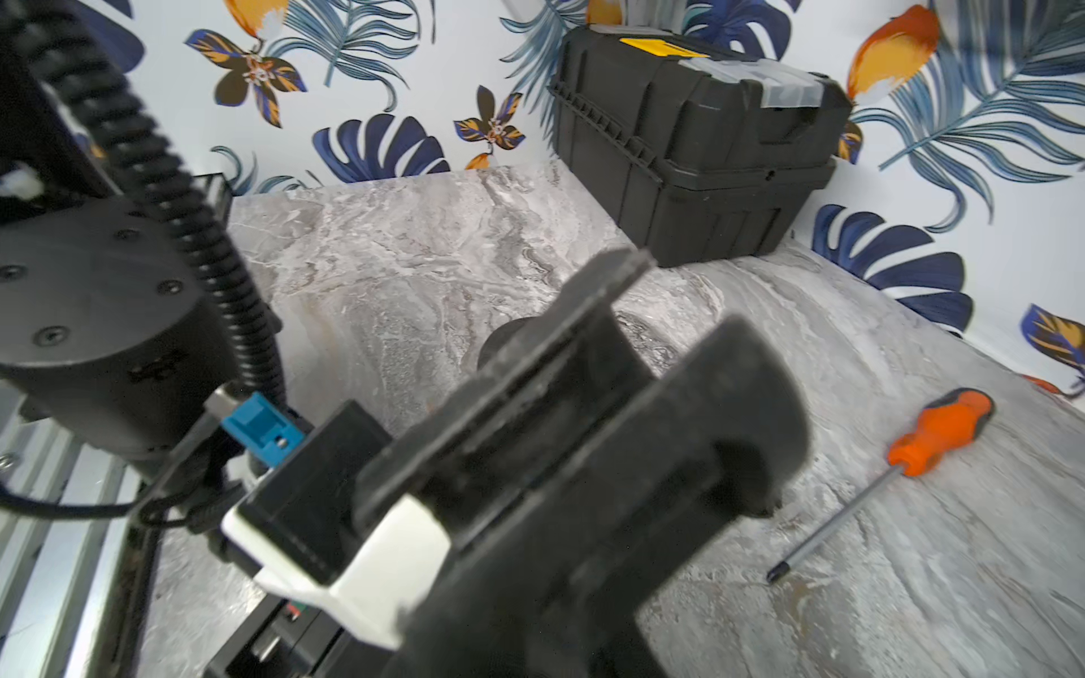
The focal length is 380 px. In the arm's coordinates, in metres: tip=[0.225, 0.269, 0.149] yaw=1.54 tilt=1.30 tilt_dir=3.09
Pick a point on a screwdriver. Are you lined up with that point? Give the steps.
Screwdriver: pixel (951, 422)
Where the gripper would land if it went straight down: (505, 665)
Error right in the image ≈ 0.328 m
Error up in the image ≈ 0.136 m
Image right, in the arm's axes = (cos(yaw), sin(yaw)) = (cos(1.54), sin(1.54)) = (0.031, 1.000)
Image up, in the arm's axes = (-sin(yaw), cos(yaw)) = (-1.000, 0.031)
Move = error right * image right + error up * image up = 0.328 * (0.031, 1.000) + 0.136 * (-1.000, 0.031) = (-0.126, 0.332) m
Goal = tip + move = (0.225, 0.269) + (-0.126, 0.332) = (0.099, 0.601) m
Distance to move = sqrt((-0.126)^2 + 0.332^2) = 0.355 m
Lined up (within 0.02 m)? 0.355 >= 0.02, so no
